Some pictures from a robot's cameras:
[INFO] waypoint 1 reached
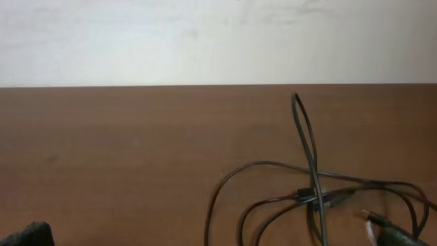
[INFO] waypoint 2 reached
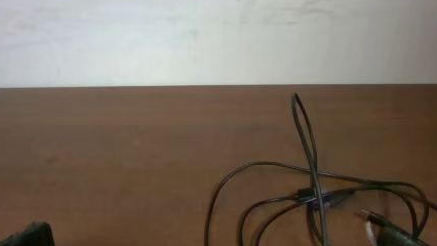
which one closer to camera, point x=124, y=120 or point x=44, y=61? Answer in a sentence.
Of point x=44, y=61 and point x=124, y=120, the one nearer the lens is point x=124, y=120.
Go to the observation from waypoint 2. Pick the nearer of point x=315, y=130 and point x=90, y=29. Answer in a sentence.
Measured from the camera, the closer of point x=315, y=130 and point x=90, y=29 is point x=315, y=130.
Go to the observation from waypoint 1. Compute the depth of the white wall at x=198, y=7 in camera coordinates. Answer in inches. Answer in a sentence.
The estimated depth of the white wall at x=198, y=7 from the camera is 22.4 in.
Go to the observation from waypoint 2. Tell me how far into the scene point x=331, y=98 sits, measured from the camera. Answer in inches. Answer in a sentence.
Measured from the camera, point x=331, y=98 is 22.3 in away.
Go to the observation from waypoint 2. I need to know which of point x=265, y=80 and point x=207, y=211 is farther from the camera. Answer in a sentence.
Given point x=265, y=80 and point x=207, y=211, the farther one from the lens is point x=265, y=80.
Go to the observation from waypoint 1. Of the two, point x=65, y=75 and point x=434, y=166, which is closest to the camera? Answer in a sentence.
Point x=65, y=75 and point x=434, y=166 differ in depth, and the closer of them is point x=434, y=166.
